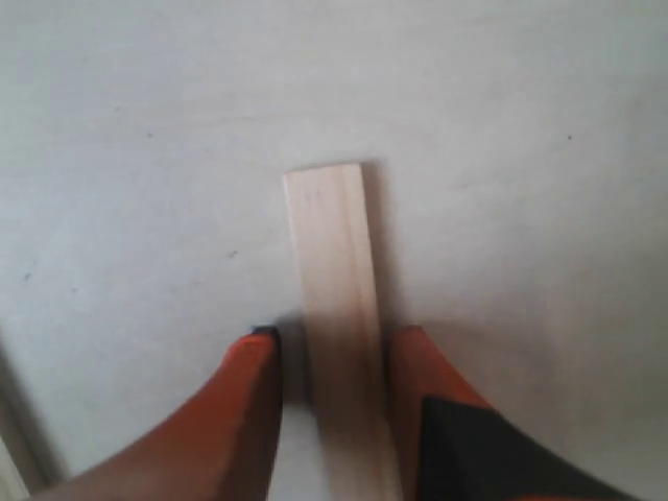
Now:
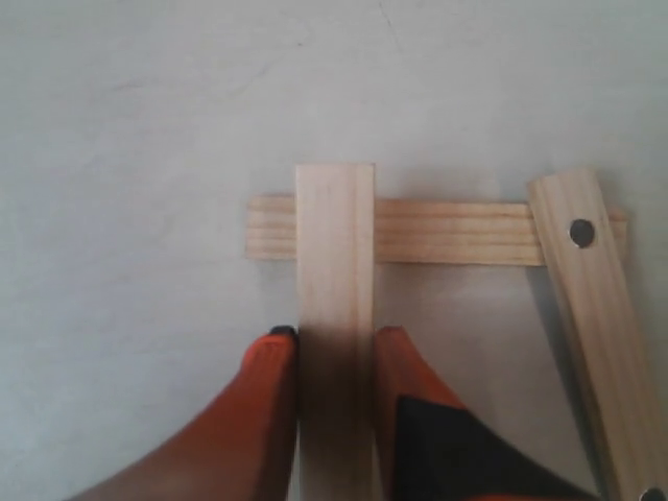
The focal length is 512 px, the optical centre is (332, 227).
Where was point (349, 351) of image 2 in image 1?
moved
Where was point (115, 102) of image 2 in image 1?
out of view
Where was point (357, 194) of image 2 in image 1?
moved
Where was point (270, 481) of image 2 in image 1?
on the gripper
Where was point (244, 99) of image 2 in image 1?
out of view
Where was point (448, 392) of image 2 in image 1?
on the gripper
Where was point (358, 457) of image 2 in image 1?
moved
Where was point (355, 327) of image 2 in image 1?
moved
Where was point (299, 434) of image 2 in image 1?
on the gripper
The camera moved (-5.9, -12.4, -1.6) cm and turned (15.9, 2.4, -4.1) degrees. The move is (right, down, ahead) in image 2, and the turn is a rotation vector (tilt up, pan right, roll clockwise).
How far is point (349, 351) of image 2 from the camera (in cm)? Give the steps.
In image 1: it moved, so can't triangulate
Depth ≈ 10.7 cm
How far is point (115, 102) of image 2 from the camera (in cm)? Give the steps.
In image 1: out of view, so can't triangulate
Depth ≈ 14.8 cm
